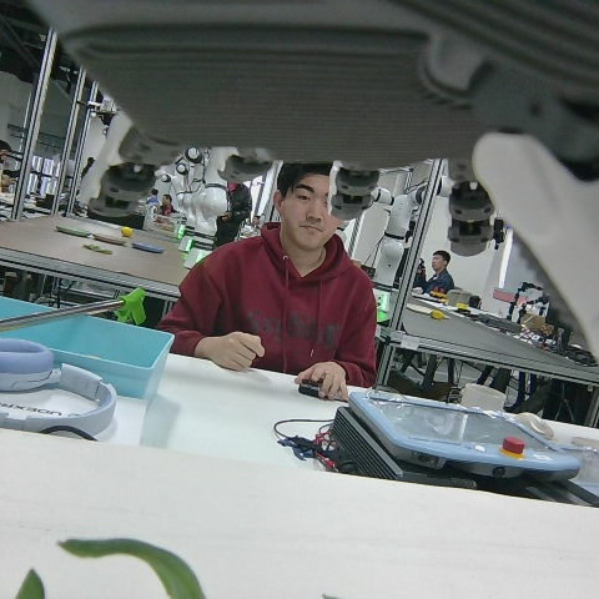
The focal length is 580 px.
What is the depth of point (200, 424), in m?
0.90
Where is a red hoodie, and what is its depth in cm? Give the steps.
Position in the image: (310, 318)
Opposite edges: (183, 280), (375, 315)
Size in the image = sqrt((375 - 183)^2 + (315 - 280)^2) = 195 px
Real size ≈ 51.3 cm
Distance = focal length * real size / size in the image = 580 * 51.3 / 195 = 152.6 cm
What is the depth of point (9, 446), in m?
0.51
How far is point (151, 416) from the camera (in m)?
0.88
